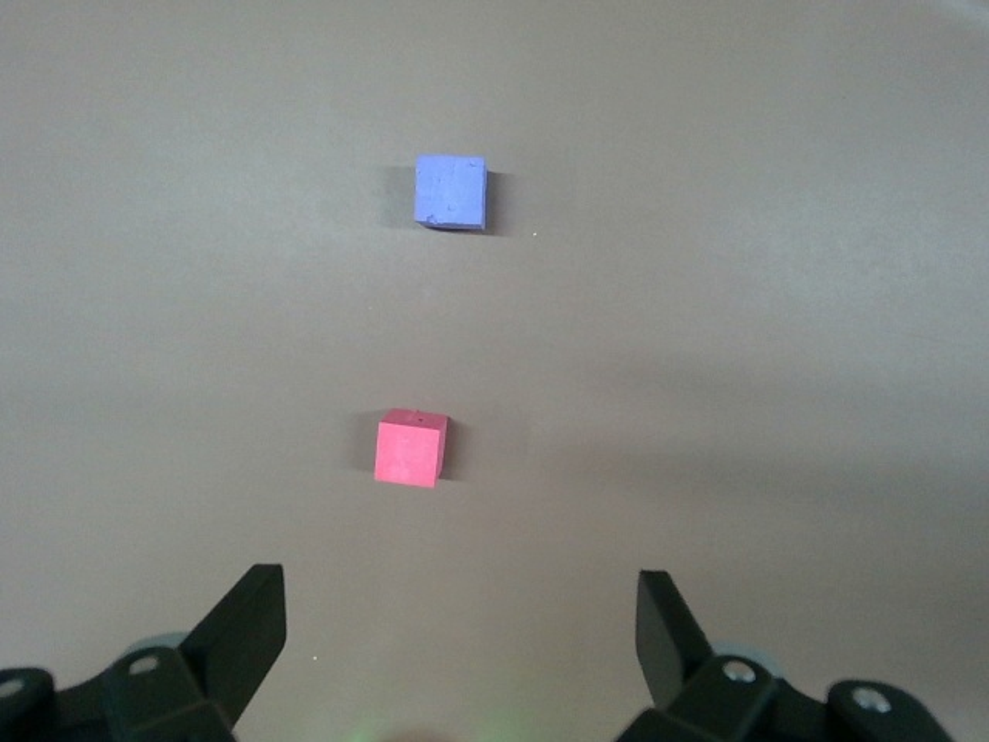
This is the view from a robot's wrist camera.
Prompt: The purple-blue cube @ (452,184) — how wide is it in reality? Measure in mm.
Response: 63 millimeters or so.

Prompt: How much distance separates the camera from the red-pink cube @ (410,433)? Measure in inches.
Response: The camera is 22.6 inches from the red-pink cube @ (410,433).

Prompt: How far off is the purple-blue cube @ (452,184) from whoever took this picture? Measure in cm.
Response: Roughly 53.7 centimeters from the viewpoint.

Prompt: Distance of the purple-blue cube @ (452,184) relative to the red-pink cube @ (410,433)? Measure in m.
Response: They're about 0.234 meters apart.

